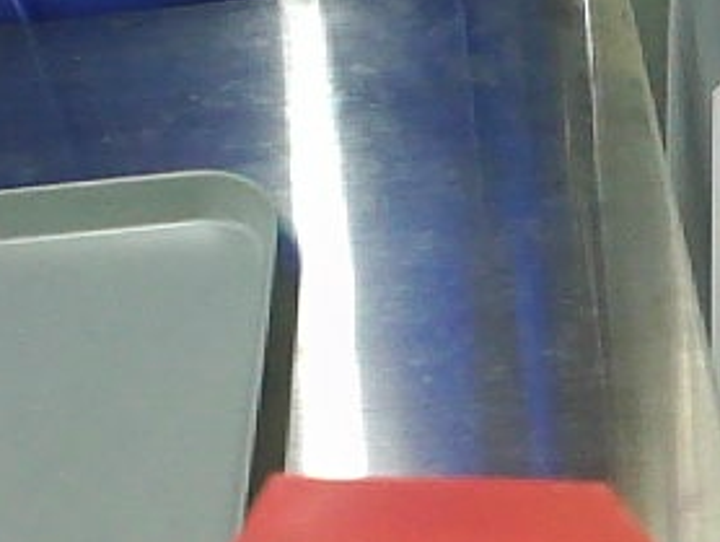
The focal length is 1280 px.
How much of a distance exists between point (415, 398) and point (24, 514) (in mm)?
117

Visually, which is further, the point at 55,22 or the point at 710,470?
the point at 55,22

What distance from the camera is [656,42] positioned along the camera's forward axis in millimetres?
710

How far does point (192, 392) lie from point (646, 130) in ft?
0.616

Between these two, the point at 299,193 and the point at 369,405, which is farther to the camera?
the point at 299,193

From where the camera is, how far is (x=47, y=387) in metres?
0.407

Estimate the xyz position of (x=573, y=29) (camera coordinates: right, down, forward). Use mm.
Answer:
(86, -97, 514)

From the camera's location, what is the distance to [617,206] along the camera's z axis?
430mm

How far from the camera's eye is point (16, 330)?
16.87 inches

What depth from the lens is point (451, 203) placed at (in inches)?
17.56

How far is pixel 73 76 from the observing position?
0.549m

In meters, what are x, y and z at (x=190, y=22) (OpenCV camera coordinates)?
(-0.073, -0.108, 0.568)

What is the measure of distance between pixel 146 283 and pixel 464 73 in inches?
6.12

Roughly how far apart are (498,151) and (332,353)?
4.35 inches

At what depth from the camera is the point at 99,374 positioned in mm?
407

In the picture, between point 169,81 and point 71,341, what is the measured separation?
153 mm

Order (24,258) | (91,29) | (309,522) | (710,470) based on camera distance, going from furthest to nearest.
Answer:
(91,29)
(24,258)
(710,470)
(309,522)

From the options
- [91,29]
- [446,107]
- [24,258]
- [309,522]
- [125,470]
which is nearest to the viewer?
[309,522]

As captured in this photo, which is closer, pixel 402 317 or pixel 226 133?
pixel 402 317

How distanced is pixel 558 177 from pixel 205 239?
125 mm

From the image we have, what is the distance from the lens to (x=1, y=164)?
51.0cm

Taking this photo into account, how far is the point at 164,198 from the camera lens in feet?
1.493

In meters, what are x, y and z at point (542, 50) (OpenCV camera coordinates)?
(0.073, -0.087, 0.507)
